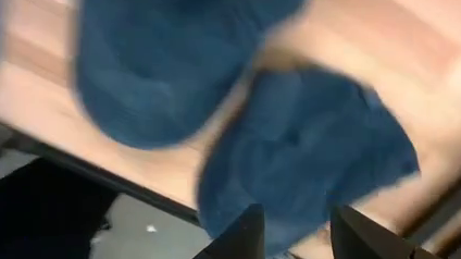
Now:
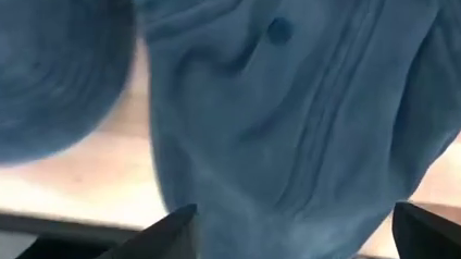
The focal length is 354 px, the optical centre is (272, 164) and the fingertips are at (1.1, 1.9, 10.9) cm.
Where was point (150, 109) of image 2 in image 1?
[212, 141]
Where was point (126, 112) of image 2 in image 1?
[198, 138]
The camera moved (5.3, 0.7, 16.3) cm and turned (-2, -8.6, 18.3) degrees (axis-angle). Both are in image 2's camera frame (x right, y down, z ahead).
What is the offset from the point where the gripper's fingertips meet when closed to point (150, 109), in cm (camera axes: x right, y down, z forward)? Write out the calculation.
In image 1: (212, 141)
Lens distortion: small
Corrected for the turn = (212, 141) rotated by (2, 8.6, -18.3) degrees = (259, 141)
Shift in x = 259 − 150 = 109 px
Pixels from centre = 259 − 272 = -13 px
Depth = (focal length × move right − pixels from centre × move ahead) / shift = (354 × 5.3 − (-13) × 16.3) / 109 = (1876.2 − (-211.9)) / 109 = 2088.1 / 109 = 19.2 cm
Right of the camera = (x − centre x) × depth / focal length = (150 − 272) × 19.2 / 354 = -6.6 cm
Down from the camera = (y − centre y) × depth / focal length = (109 − 164) × 19.2 / 354 = -3.0 cm
Offset = (right, down, depth) − fingertips = (-6.6, -3.0, 19.2) − (1.1, 1.9, 10.9) = (-7.7, -4.9, 8.3) cm
Between the fingers? no
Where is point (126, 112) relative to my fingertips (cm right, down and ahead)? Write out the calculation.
In image 1: (198, 138)
Lens distortion: small
Corrected for the turn = (198, 138) rotated by (2, 8.6, -18.3) degrees = (245, 142)
Shift in x = 245 − 126 = 119 px
Pixels from centre = 245 − 272 = -27 px
Depth = (focal length × move right − pixels from centre × move ahead) / shift = (354 × 5.3 − (-27) × 16.3) / 119 = (1876.2 − (-440.1)) / 119 = 2316.3 / 119 = 19.5 cm
Right of the camera = (x − centre x) × depth / focal length = (126 − 272) × 19.5 / 354 = -8.0 cm
Down from the camera = (y − centre y) × depth / focal length = (112 − 164) × 19.5 / 354 = -2.9 cm
Offset = (right, down, depth) − fingertips = (-8.0, -2.9, 19.5) − (1.1, 1.9, 10.9) = (-9.1, -4.8, 8.6) cm
Between the fingers? no
